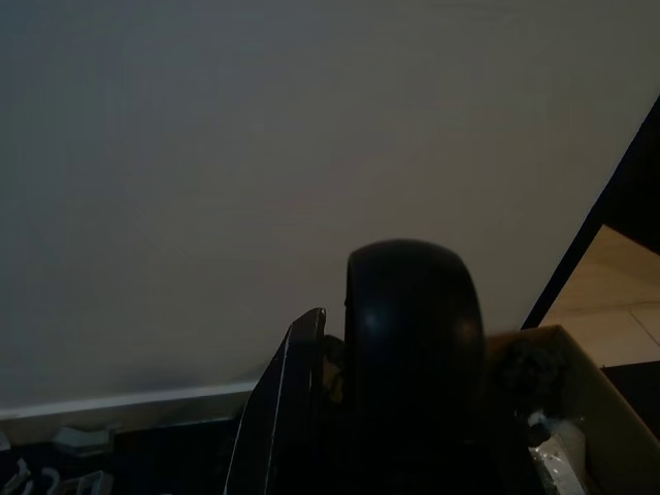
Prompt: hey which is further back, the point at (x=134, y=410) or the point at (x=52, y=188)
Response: The point at (x=134, y=410).

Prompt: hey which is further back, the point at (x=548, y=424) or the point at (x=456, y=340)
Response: The point at (x=548, y=424).

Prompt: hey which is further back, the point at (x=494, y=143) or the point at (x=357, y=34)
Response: The point at (x=494, y=143).

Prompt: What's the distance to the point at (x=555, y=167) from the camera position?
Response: About 48.7cm.

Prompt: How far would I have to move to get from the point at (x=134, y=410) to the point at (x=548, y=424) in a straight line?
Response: About 63.0cm.

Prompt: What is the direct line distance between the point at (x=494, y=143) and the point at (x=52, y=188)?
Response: About 46.1cm.

